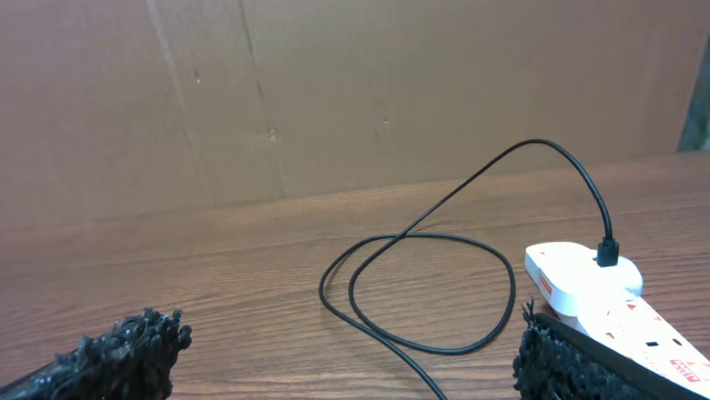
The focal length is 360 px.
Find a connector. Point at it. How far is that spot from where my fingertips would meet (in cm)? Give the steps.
Where the fingertips would meet: pixel (351, 330), depth ≈ 9.5 cm
Connector: pixel (607, 250), depth ≈ 28.3 cm
Ahead = object depth - fingertip depth = 28.3 - 9.5 = 18.8 cm
Right of the fingertips ≈ 20.3 cm
Down from the fingertips ≈ 0.7 cm
Straight-line distance = sqrt(ahead^2 + right^2 + down^2) = sqrt(18.8^2 + 20.3^2 + 0.7^2) = 27.7 cm
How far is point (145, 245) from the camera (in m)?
0.568
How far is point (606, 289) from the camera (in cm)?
27.6
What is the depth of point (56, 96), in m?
0.593
